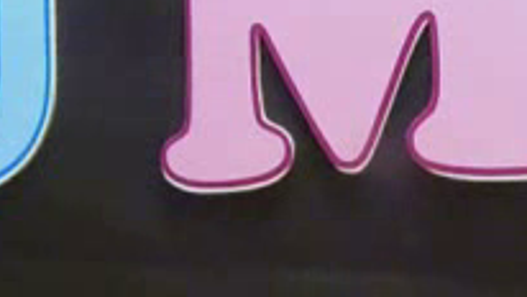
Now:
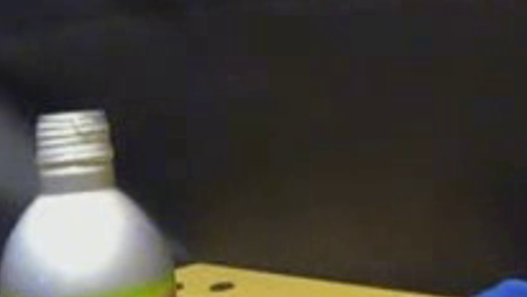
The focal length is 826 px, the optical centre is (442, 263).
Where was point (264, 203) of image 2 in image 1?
out of view
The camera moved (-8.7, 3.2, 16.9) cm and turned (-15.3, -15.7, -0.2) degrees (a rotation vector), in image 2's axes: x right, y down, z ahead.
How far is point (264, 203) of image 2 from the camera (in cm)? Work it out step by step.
Same point in image 1: out of view, so can't triangulate
Depth ≈ 82.5 cm
